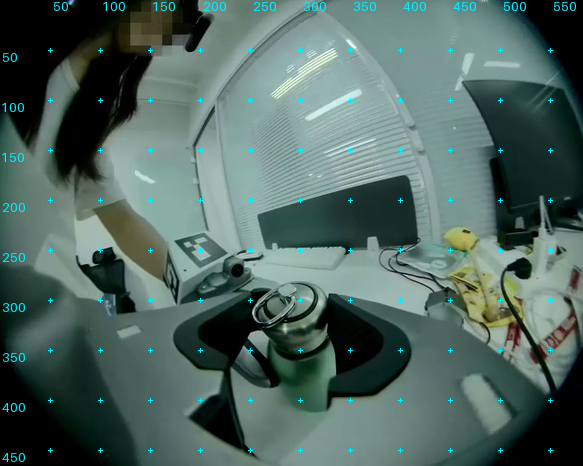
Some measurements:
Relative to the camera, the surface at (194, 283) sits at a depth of 11.8 cm.
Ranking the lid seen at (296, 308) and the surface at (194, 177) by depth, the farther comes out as the surface at (194, 177).
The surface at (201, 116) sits 123.7 cm from the camera.
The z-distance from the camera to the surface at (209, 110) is 111.9 cm.
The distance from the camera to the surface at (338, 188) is 54.6 cm.
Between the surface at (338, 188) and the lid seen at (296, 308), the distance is 55.0 cm.
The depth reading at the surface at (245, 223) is 101.1 cm.
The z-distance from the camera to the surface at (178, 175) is 148.5 cm.
